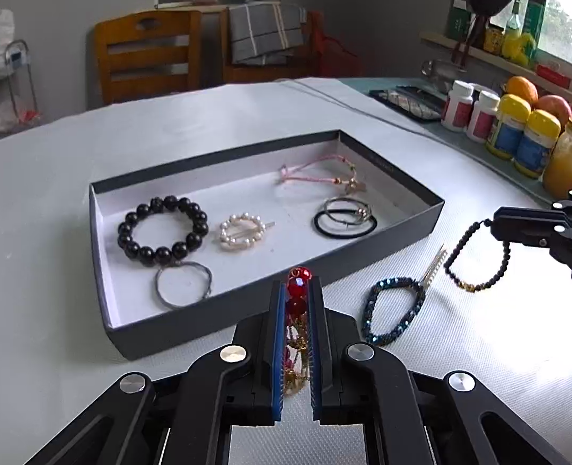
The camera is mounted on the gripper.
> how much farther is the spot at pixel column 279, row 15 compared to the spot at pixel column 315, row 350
38.9 in
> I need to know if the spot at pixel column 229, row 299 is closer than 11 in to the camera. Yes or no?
Yes
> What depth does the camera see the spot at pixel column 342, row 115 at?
21.1 in
